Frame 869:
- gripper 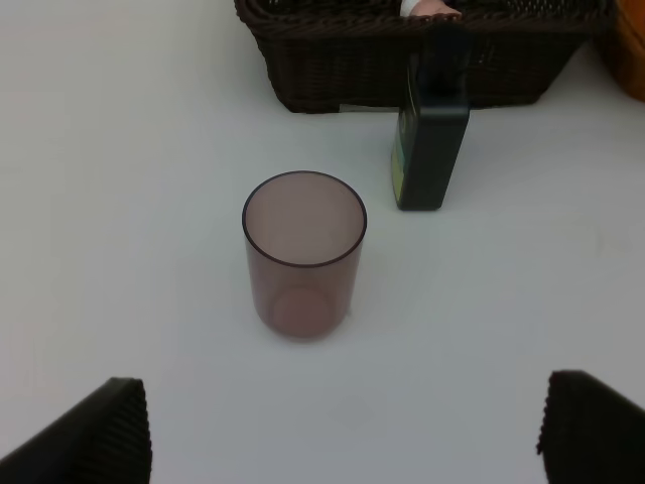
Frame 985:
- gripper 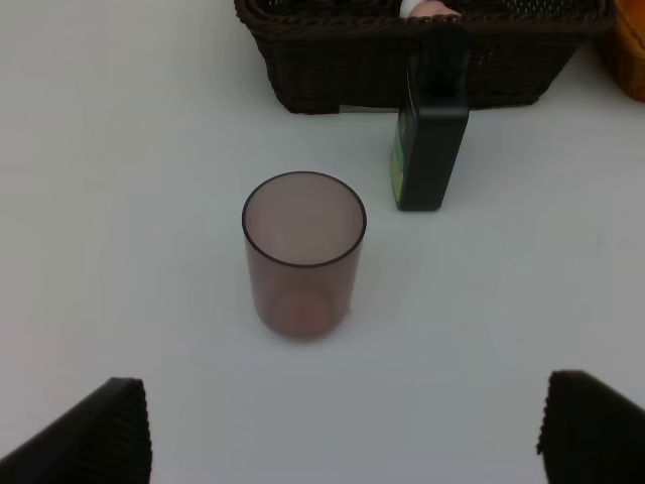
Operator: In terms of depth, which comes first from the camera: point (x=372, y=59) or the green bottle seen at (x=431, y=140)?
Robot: That would be the green bottle seen at (x=431, y=140).
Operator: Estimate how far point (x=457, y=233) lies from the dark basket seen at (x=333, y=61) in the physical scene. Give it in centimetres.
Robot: Looks like 16.6 centimeters.
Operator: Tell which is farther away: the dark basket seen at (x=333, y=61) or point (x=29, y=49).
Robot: Point (x=29, y=49) is farther.
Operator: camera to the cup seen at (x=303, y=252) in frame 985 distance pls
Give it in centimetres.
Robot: The camera is 41.1 centimeters from the cup seen at (x=303, y=252) in frame 985.
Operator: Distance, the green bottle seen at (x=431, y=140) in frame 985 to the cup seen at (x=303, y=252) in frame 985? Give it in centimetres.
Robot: 11.3 centimeters or so.
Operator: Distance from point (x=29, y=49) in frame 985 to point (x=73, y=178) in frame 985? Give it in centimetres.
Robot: Straight line: 18.6 centimeters.
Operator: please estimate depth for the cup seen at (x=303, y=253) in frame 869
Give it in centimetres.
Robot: I'd estimate 41.1 centimeters.
